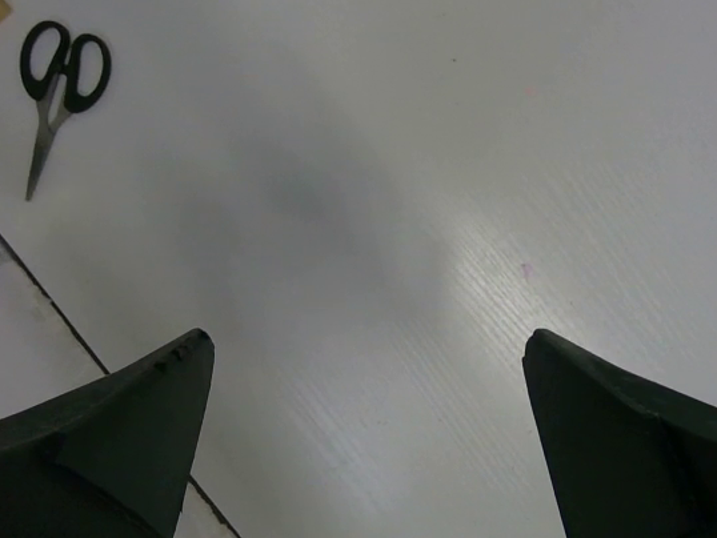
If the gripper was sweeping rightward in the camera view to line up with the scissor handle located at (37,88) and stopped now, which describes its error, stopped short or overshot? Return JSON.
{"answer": "overshot"}

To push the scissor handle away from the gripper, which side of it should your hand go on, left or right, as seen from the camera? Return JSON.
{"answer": "right"}

